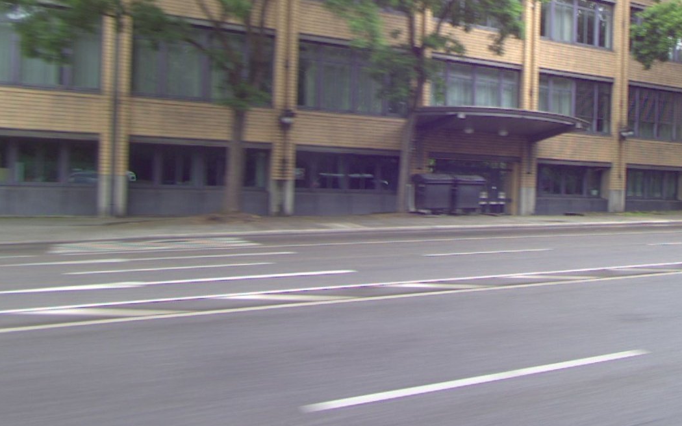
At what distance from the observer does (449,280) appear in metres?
8.49

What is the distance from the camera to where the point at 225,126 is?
81.3 feet

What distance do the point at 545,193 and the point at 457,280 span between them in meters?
23.8

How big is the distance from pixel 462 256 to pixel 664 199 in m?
27.6

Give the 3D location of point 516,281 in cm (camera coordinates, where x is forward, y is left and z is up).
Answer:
(839, -235, -89)

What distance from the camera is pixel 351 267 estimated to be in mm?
9740

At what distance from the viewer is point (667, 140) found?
3306 centimetres

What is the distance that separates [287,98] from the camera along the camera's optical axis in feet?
83.5

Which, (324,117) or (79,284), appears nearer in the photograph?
(79,284)

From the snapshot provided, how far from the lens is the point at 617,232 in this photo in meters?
15.9

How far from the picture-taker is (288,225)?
58.6 ft

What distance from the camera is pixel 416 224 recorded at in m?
19.1

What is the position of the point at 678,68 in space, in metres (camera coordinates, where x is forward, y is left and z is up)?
(33.16, -18.84, 7.74)

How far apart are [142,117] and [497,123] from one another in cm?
1429

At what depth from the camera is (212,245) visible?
529 inches

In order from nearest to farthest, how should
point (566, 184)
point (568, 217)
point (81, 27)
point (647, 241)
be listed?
point (647, 241)
point (81, 27)
point (568, 217)
point (566, 184)

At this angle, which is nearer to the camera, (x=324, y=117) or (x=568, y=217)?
(x=568, y=217)

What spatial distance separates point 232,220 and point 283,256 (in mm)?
7986

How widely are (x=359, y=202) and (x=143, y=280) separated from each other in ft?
61.3

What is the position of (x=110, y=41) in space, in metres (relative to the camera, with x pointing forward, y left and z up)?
(23.25, 7.83, 5.71)

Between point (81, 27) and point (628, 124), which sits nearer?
point (81, 27)

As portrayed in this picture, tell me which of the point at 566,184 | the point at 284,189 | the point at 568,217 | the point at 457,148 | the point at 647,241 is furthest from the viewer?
the point at 566,184

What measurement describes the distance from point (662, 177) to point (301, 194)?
835 inches
